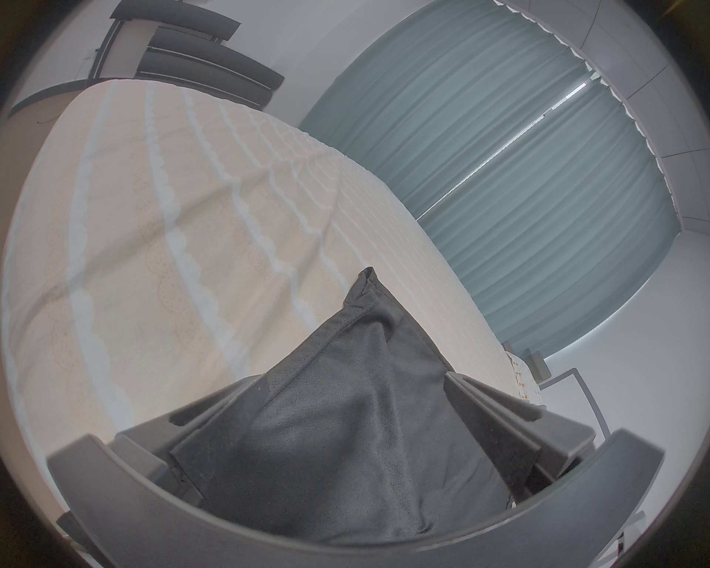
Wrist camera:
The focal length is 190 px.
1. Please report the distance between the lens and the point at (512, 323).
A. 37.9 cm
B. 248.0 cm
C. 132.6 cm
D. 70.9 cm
C.
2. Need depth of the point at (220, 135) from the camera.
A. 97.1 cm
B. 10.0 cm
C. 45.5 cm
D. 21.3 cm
D.
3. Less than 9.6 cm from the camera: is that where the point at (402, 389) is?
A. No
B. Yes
A.
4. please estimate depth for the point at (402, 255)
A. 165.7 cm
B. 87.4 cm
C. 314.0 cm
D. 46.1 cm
D.
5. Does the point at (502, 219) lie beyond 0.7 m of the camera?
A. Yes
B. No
A.
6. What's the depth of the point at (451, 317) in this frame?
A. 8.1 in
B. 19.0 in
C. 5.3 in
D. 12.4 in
B.
